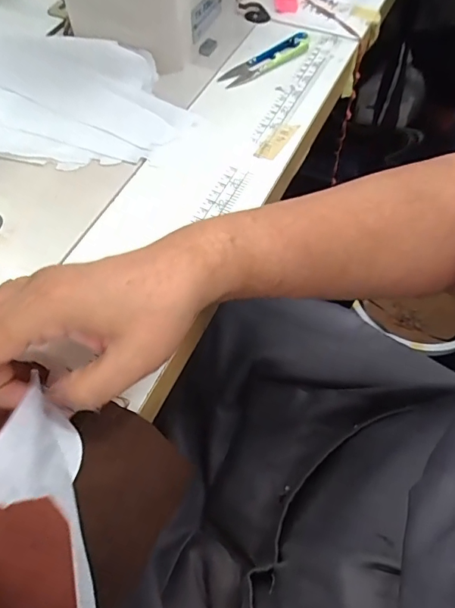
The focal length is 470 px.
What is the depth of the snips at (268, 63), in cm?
45.7
